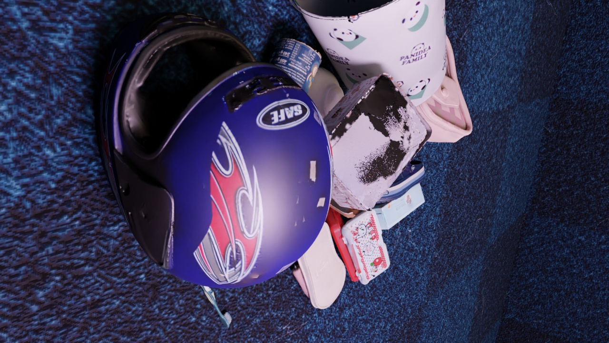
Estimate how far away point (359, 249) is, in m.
0.870
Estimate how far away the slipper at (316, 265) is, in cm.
87.4
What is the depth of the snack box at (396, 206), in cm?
97.8
